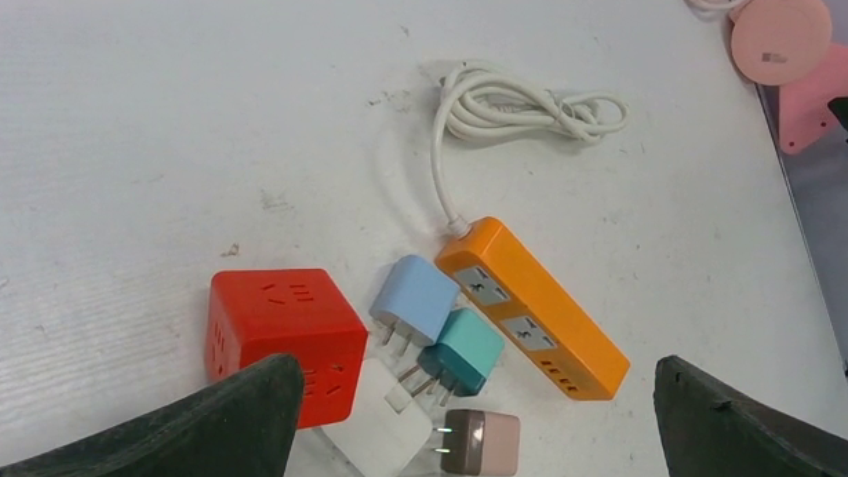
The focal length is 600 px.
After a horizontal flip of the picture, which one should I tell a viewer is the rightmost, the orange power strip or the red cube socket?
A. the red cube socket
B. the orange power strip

A. the red cube socket

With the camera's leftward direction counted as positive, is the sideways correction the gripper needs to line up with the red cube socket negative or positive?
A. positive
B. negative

A. positive

